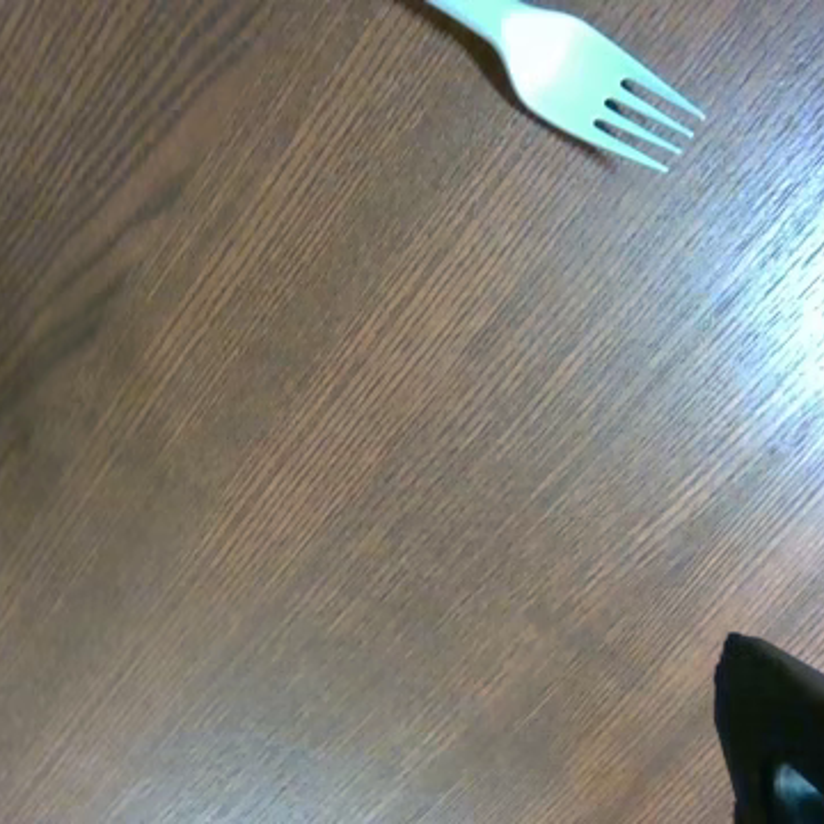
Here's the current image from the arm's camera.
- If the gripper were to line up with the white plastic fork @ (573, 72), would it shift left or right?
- Hmm, right.
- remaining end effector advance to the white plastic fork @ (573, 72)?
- 6.0 inches along the approach axis.
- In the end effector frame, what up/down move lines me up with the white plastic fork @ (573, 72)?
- Nudge it 2.8 inches up.
